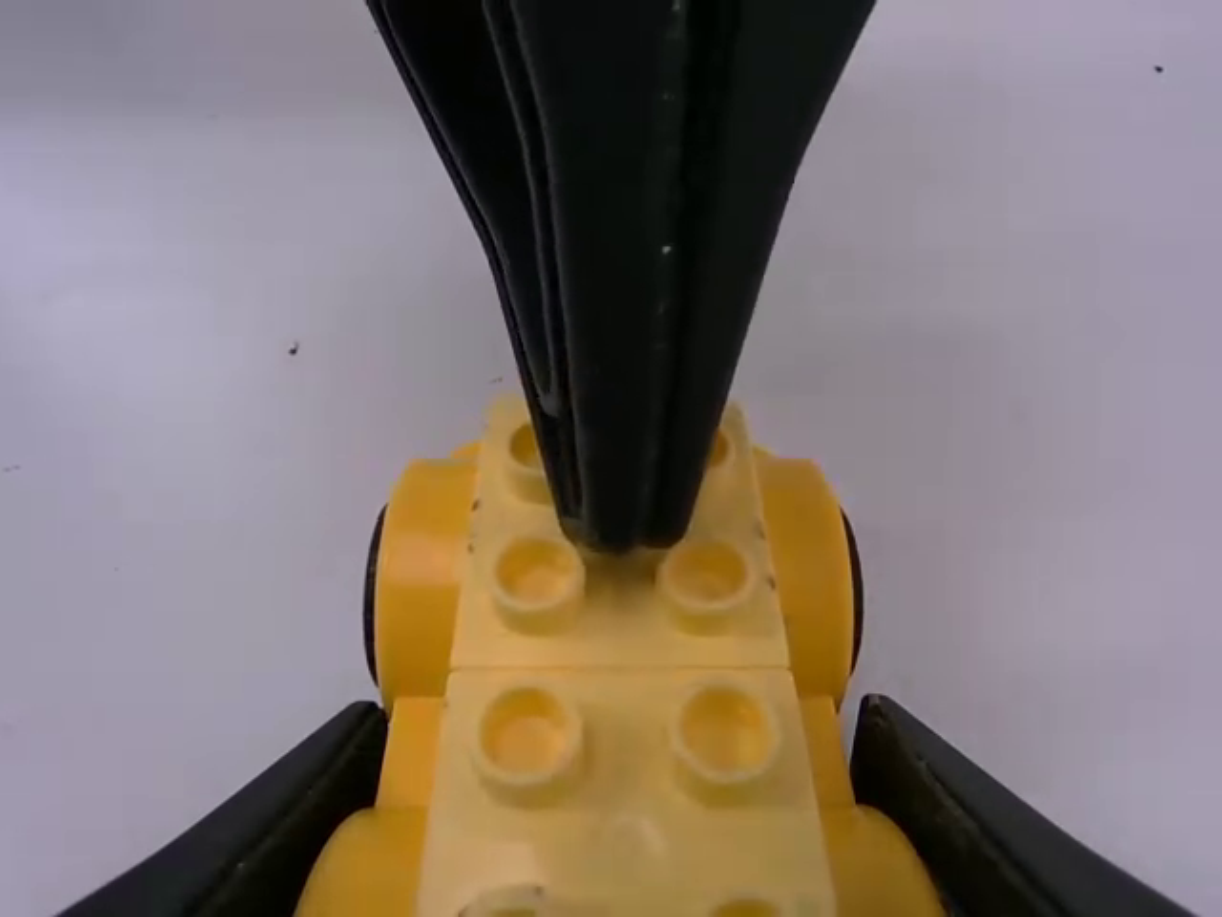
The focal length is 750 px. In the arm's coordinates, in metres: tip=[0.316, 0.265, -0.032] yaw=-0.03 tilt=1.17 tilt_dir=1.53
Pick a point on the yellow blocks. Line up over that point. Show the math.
Yellow blocks: pixel (619, 610)
Spot straight below the gripper: (618, 741)
Error right in the image ≈ 0.000 m
Error up in the image ≈ 0.000 m
Image right, in the arm's axes = (cos(yaw), sin(yaw)) = (cos(-0.03), sin(-0.03)) = (1.000, -0.030)
Image up, in the arm's axes = (-sin(yaw), cos(yaw)) = (0.030, 1.000)
Move = error right * image right + error up * image up = 0.000 * (1.000, -0.030) + 0.000 * (0.030, 1.000) = (0.000, 0.000) m
New position = tip + move = (0.316, 0.265) + (0.000, 0.000) = (0.316, 0.265) m
Distance to move = sqrt(0.000^2 + 0.000^2) = 0.000 m
Lined up already (within 0.02 m)? 0.000 < 0.02, so yes
